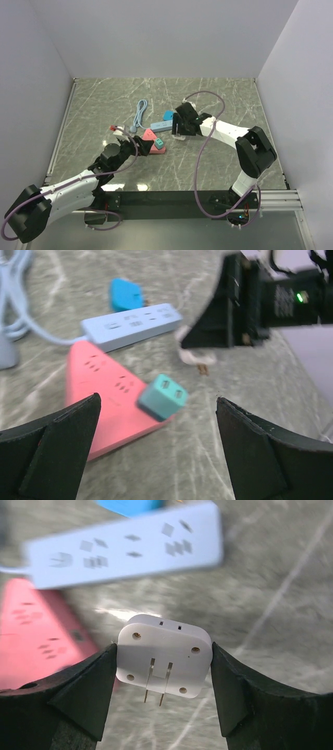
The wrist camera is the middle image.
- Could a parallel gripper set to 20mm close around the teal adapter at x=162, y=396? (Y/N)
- N
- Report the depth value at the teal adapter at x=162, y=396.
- 215mm
